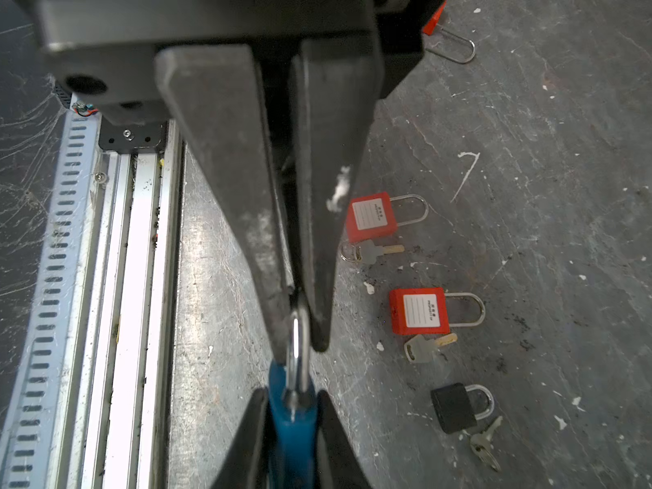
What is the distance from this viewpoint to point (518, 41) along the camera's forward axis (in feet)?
1.264

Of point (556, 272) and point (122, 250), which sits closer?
point (122, 250)

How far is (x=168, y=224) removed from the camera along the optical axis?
27.2cm

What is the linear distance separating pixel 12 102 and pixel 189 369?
0.361m

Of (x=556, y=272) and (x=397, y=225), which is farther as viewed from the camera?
(x=556, y=272)

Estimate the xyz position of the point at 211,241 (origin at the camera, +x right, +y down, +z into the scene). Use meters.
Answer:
(-0.120, -0.003, 0.274)

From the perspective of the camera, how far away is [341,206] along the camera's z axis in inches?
2.83

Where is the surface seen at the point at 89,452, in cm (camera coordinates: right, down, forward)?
(-20.6, 17.1, 21.5)

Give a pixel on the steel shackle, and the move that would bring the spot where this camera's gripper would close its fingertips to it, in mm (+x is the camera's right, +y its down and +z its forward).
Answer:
[298,334], offset (5, -26, -15)

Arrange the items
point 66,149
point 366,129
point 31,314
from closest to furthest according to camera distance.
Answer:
point 366,129 → point 31,314 → point 66,149

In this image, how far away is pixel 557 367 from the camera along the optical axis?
289 millimetres

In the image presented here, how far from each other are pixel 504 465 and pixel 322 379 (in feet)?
0.556

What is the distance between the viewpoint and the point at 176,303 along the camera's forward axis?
0.838 feet

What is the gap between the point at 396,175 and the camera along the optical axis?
1.043ft

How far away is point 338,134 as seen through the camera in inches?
2.57

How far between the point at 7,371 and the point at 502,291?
1.569ft

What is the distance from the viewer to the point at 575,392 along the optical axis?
28.6cm
